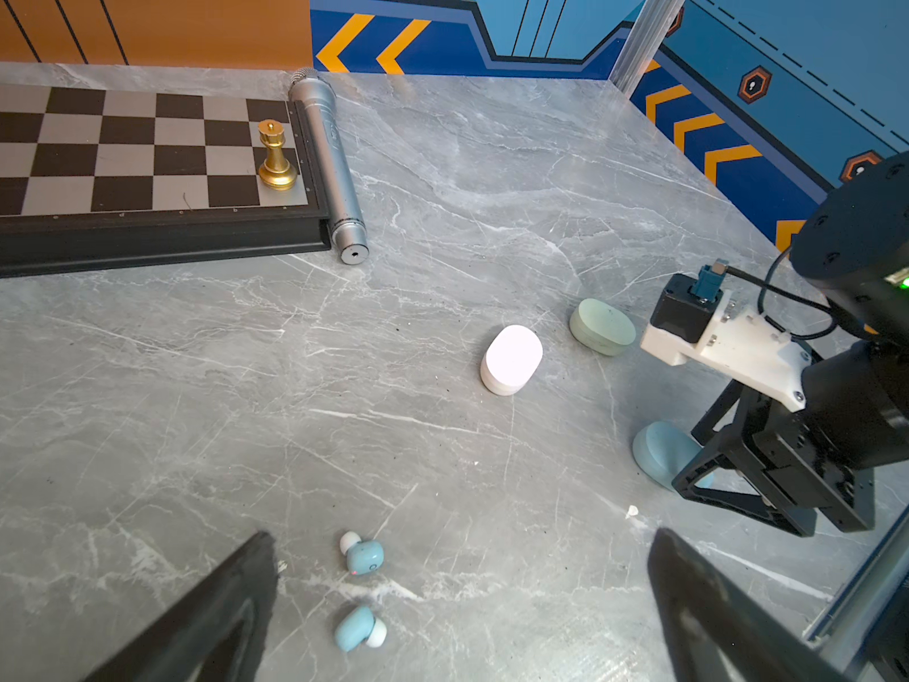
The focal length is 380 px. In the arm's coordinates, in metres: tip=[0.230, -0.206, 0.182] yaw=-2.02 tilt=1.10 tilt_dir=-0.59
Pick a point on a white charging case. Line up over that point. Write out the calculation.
White charging case: pixel (509, 363)
Where the gripper would land: (384, 595)
Gap right in the image ~ 0.080 m
Gap up in the image ~ 0.145 m
Image right, in the arm's axes = (cos(yaw), sin(yaw)) = (cos(-2.02), sin(-2.02)) = (-0.434, -0.901)
Image up, in the arm's axes = (-sin(yaw), cos(yaw)) = (0.901, -0.434)
Move = gap right * image right + gap up * image up = 0.080 * (-0.434, -0.901) + 0.145 * (0.901, -0.434) = (0.096, -0.135) m
New position = tip + move = (0.230, -0.206) + (0.096, -0.135) = (0.326, -0.341) m
Length of the move = sqrt(0.096**2 + (-0.135)**2) = 0.166 m
Lined up before moving (within 0.02 m)? 0.166 >= 0.02, so no
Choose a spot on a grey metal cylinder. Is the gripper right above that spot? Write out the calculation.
Grey metal cylinder: pixel (309, 91)
Where the gripper would land: (384, 595)
Gap right in the image ~ -0.127 m
Gap up in the image ~ 0.407 m
Image right, in the arm's axes = (cos(yaw), sin(yaw)) = (cos(-2.02), sin(-2.02)) = (-0.434, -0.901)
Image up, in the arm's axes = (-sin(yaw), cos(yaw)) = (0.901, -0.434)
Move = gap right * image right + gap up * image up = -0.127 * (-0.434, -0.901) + 0.407 * (0.901, -0.434) = (0.422, -0.062) m
New position = tip + move = (0.230, -0.206) + (0.422, -0.062) = (0.652, -0.268) m
Length of the move = sqrt(0.422**2 + (-0.062)**2) = 0.427 m
Lined up (within 0.02 m)? 0.427 >= 0.02, so no
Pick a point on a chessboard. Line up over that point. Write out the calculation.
Chessboard: pixel (78, 178)
Where the gripper would land: (384, 595)
Gap right in the image ~ -0.251 m
Gap up in the image ~ 0.235 m
Image right, in the arm's axes = (cos(yaw), sin(yaw)) = (cos(-2.02), sin(-2.02)) = (-0.434, -0.901)
Image up, in the arm's axes = (-sin(yaw), cos(yaw)) = (0.901, -0.434)
Move = gap right * image right + gap up * image up = -0.251 * (-0.434, -0.901) + 0.235 * (0.901, -0.434) = (0.321, 0.124) m
New position = tip + move = (0.230, -0.206) + (0.321, 0.124) = (0.551, -0.082) m
Length of the move = sqrt(0.321**2 + 0.124**2) = 0.344 m
Lined up before moving (within 0.02 m)? 0.344 >= 0.02, so no
